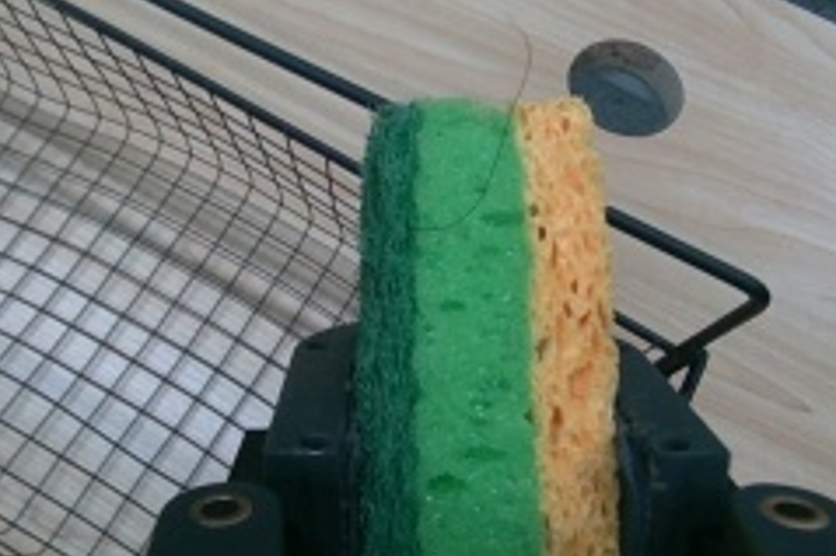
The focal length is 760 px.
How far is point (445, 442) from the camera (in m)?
0.071
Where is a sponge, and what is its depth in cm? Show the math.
Position in the image: (484, 365)
Opposite edges: (358, 430), (610, 430)
Span in pixels = 610 - 358 = 252 px
True span ≈ 2.5 cm
Distance from the camera = focal length · true span / span in pixels = 760 · 2.5 / 252 = 7.5 cm
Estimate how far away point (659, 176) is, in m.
0.305
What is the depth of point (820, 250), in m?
0.299
